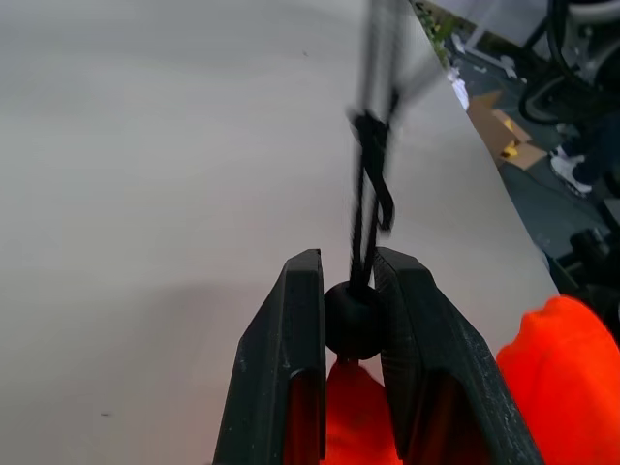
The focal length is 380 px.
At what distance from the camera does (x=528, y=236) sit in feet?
0.790

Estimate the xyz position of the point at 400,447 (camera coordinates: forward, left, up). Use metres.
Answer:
(0.071, -0.017, -0.040)

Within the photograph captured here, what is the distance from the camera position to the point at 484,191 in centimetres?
25.2

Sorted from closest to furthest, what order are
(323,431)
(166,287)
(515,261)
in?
1. (323,431)
2. (166,287)
3. (515,261)

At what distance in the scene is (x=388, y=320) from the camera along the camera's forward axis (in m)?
0.081

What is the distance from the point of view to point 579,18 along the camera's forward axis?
0.243 meters

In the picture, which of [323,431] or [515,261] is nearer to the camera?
[323,431]

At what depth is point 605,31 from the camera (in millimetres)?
244

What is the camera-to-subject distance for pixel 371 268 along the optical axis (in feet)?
0.302

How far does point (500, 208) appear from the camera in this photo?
247 mm

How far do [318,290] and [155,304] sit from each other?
0.078 meters

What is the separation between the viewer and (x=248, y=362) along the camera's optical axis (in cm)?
6.5

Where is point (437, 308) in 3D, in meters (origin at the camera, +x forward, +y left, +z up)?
(0.071, -0.024, -0.014)

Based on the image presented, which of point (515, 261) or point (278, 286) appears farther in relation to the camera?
point (515, 261)

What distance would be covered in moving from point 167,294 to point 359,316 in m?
0.078

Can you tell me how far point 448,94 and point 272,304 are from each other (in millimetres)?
291

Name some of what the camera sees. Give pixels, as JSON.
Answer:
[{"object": "black round cord stopper", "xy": [354, 321]}]
